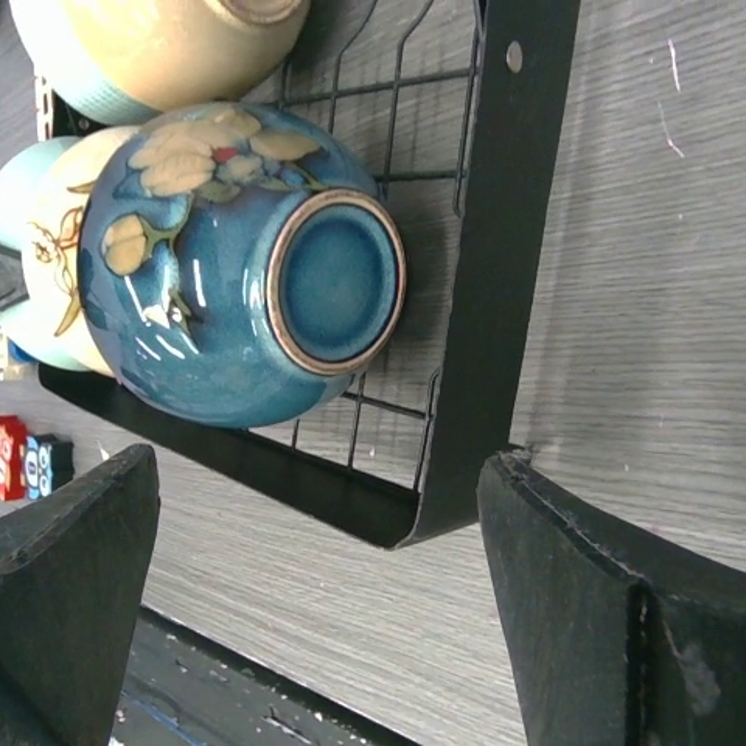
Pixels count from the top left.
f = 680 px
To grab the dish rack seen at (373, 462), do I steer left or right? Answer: Right
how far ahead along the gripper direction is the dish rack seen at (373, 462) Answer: Around 88 millimetres
